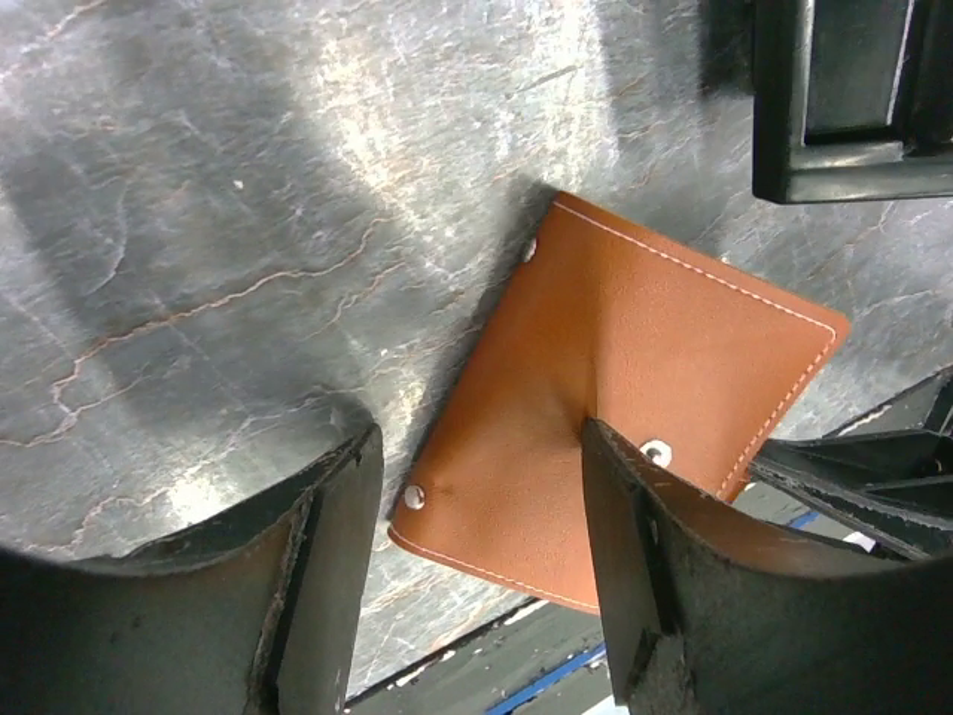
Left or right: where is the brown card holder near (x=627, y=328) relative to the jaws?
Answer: Horizontally, the brown card holder is offset from the gripper to the right.
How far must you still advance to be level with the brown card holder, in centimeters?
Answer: Counting only the direction the gripper points, the brown card holder is ahead of the jaw tips by 1.7 centimetres.
